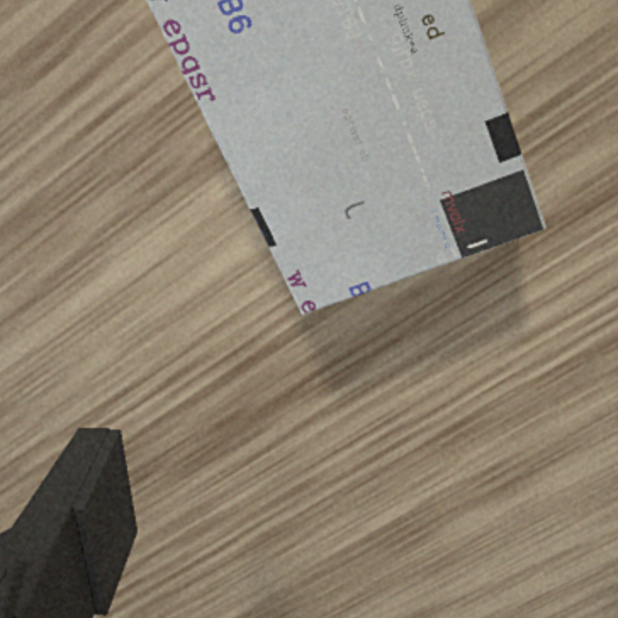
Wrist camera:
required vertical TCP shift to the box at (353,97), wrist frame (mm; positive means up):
55
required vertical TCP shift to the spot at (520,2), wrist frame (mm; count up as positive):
69
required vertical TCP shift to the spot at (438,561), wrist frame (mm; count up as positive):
-128
